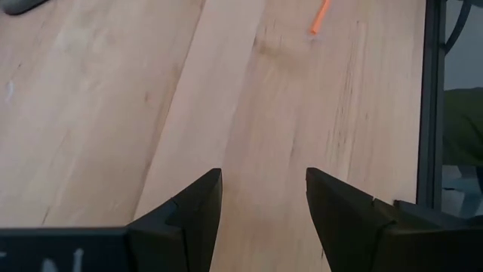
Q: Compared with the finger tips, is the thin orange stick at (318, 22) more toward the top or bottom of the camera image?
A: top
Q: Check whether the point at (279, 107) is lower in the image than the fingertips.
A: no
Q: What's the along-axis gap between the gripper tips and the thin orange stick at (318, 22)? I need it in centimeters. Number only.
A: 13.5
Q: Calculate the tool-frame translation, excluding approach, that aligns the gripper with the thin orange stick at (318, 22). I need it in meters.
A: right 0.054, up 0.078
